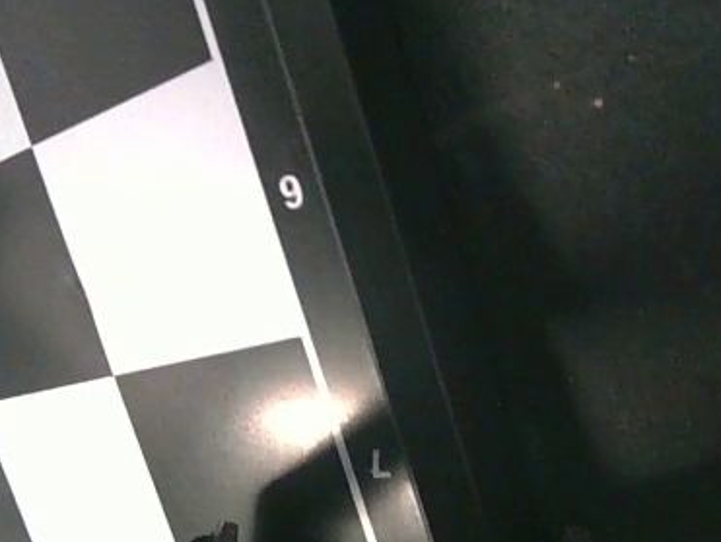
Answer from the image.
Which is further into the scene, the point at (x=449, y=506) or the point at (x=206, y=441)?
The point at (x=206, y=441).
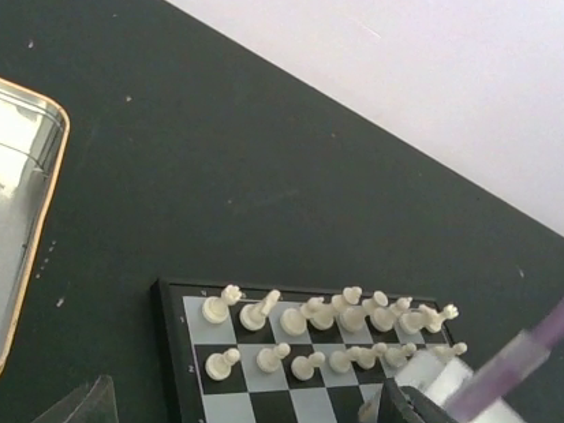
Which is further into the scene, the point at (x=443, y=81) or the point at (x=355, y=403)?
The point at (x=443, y=81).
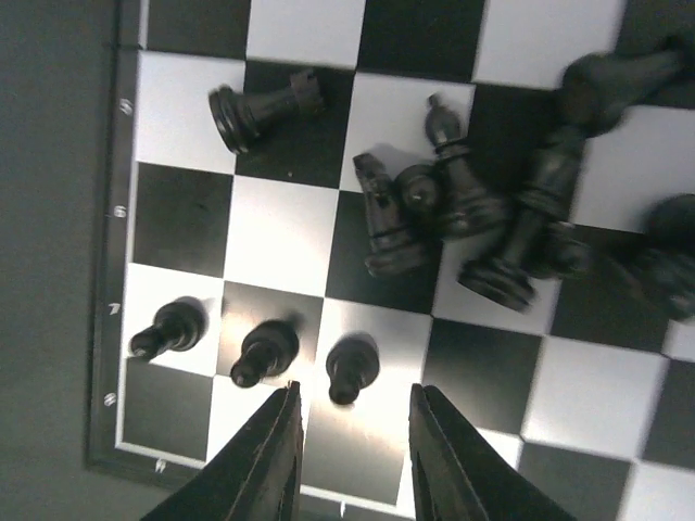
Which is further into the scene, the point at (x=555, y=83) or the point at (x=70, y=293)?
The point at (x=70, y=293).
